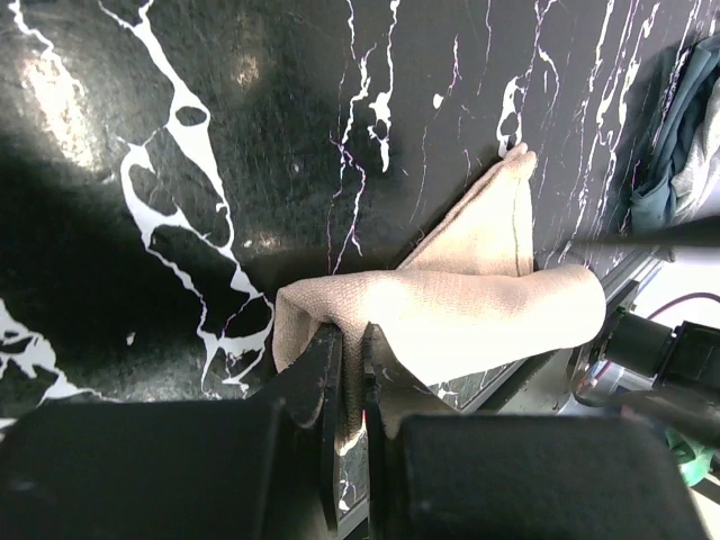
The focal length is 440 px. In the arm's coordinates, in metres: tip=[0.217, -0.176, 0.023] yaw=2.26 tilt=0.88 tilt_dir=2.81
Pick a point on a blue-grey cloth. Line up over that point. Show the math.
Blue-grey cloth: at (654, 201)
Spot straight below the gripper: (323, 312)
Offset right in the image ≈ 0.395 m
Offset up in the image ≈ -0.034 m (as if seen from straight overhead; perspective puts the point's pixel above the landing spot)
Image right, in the arm's axes = (cos(yaw), sin(yaw)) = (cos(2.26), sin(2.26)) = (-0.636, 0.772)
Image up, in the arm's axes = (-sin(yaw), cos(yaw)) = (-0.772, -0.636)
Move = offset right × image right + offset up × image up = 0.395 × (-0.636, 0.772) + (-0.034) × (-0.772, -0.636) = (-0.225, 0.327) m
New position = tip + move = (0.217, -0.176) + (-0.225, 0.327) = (-0.008, 0.151) m
Length of the move = √((-0.225)² + 0.327²) = 0.397 m
Lined up before moving (within 0.02 m)? 0.397 ≥ 0.02, so no
